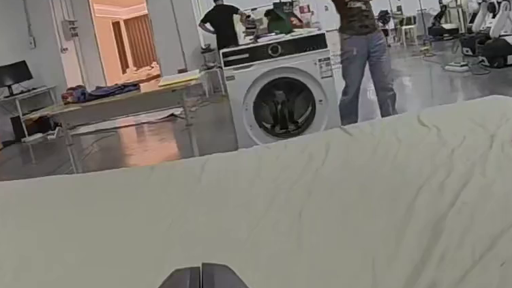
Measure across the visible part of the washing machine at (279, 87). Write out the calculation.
True size ≈ 62.0 cm
Opposite edges: (229, 98), (338, 75)
Apparent size = √((338 − 229)² + (98 − 75)²) = 111 px
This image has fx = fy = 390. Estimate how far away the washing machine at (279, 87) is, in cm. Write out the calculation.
Depth = focal length × true size / apparent size = 390 × 62.0 / 111 = 217.8 cm
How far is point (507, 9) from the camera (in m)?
3.78
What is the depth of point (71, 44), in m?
7.01
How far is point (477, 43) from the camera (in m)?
4.18
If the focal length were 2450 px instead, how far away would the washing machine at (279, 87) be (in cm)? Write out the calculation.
Depth = focal length × true size / apparent size = 2450 × 62.0 / 111 = 1368.5 cm
